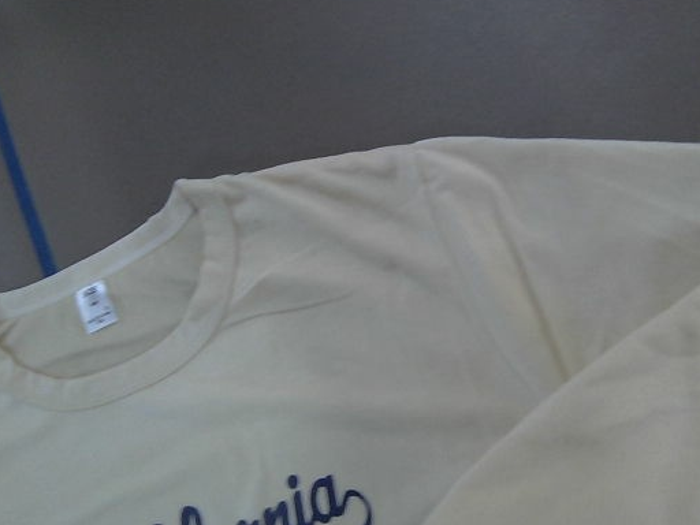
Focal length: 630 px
**Question:** How far into the scene is pixel [330, 223], counting from the camera? Use a full sentence.
**Answer:** Seen from the camera, pixel [330, 223] lies at a depth of 323 millimeters.

**Question:** In terms of depth, which comes first from the camera: pixel [264, 62] or pixel [628, 312]? Use a full sentence.
**Answer:** In the comparison between pixel [264, 62] and pixel [628, 312], the closer to the camera is pixel [628, 312].

**Question:** So how far is pixel [330, 223] from pixel [4, 383]? Use a full sentence.
**Answer:** The estimated distance from pixel [4, 383] to pixel [330, 223] is 222 millimeters.

**Question:** Out of pixel [289, 353] and pixel [4, 383], which is closer in? Use a full sentence.
**Answer:** Of pixel [289, 353] and pixel [4, 383], the camera is closer to pixel [289, 353].

**Question:** Less than 190 millimeters between the lens and pixel [599, 220]? Return a boolean.
**Answer:** False

**Question:** Along the viewing direction, how far away is pixel [584, 245]? Use a full sentence.
**Answer:** The distance between the camera and pixel [584, 245] comes out to 289 millimeters.

